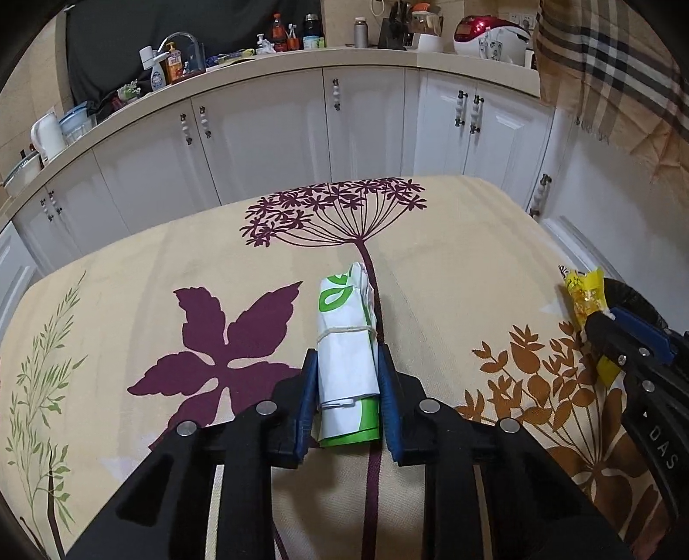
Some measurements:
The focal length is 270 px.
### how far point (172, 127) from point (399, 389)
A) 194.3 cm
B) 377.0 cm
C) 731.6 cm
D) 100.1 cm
D

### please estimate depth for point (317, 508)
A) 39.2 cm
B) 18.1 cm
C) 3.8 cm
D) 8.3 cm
D

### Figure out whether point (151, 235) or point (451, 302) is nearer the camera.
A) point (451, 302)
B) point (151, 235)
A

